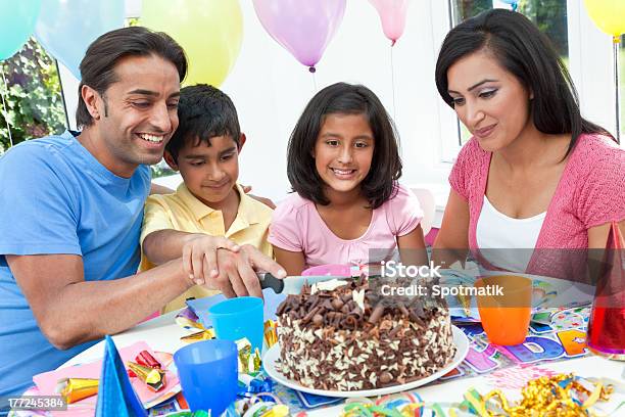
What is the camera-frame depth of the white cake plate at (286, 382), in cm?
91.4
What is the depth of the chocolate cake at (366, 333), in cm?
88.9
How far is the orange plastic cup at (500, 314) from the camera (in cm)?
100.6
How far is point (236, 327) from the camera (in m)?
1.06
